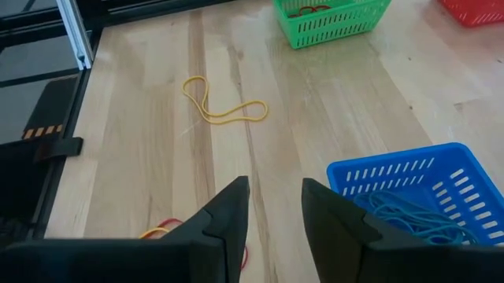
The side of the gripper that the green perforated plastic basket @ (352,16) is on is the right.
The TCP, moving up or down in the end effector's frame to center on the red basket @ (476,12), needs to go 0.098 m up.
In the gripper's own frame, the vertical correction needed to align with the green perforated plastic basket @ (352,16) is 0.093 m up.
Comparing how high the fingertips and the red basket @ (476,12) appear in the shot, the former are lower.
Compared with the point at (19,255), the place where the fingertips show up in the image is higher.
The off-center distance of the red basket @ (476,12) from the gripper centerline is 0.281 m to the right.
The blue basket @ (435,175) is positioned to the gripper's right.
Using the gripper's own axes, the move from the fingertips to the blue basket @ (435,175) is 0.151 m to the right, 0.051 m down and 0.105 m forward.
